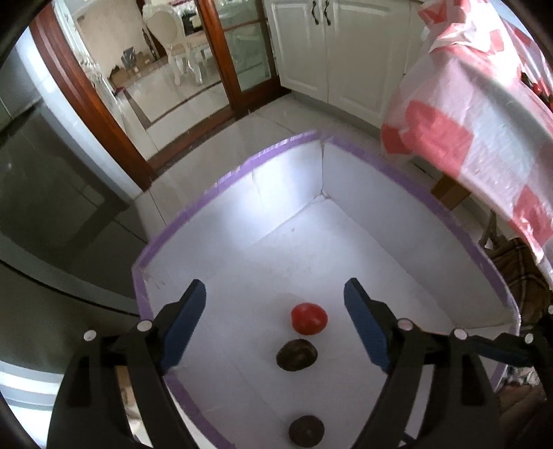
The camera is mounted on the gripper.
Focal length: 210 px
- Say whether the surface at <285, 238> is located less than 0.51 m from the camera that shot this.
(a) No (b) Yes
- b
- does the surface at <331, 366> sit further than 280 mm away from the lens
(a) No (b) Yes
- a
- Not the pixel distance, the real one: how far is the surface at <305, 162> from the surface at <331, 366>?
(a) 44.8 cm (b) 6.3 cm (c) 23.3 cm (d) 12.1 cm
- c
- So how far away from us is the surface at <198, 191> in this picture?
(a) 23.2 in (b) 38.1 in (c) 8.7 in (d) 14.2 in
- b
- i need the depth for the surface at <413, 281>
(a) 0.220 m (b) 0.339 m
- a
